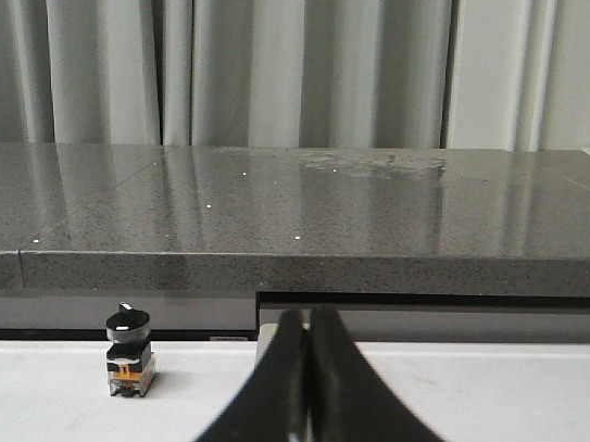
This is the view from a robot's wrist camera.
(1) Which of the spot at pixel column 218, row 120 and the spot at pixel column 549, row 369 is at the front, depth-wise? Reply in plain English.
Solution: Pretty sure it's the spot at pixel column 549, row 369.
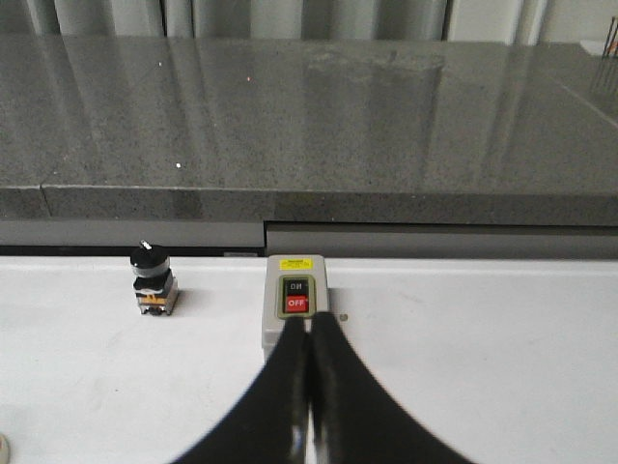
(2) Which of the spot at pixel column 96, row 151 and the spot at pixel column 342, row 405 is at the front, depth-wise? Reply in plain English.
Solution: Pretty sure it's the spot at pixel column 342, row 405.
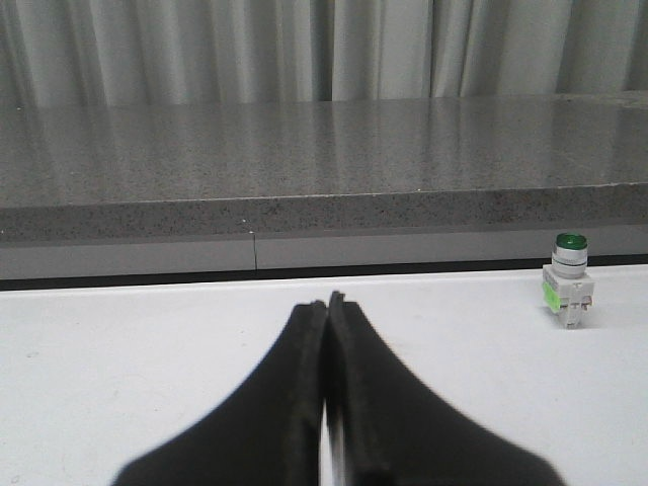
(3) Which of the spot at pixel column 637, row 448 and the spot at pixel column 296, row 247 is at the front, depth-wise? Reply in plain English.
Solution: Pretty sure it's the spot at pixel column 637, row 448.
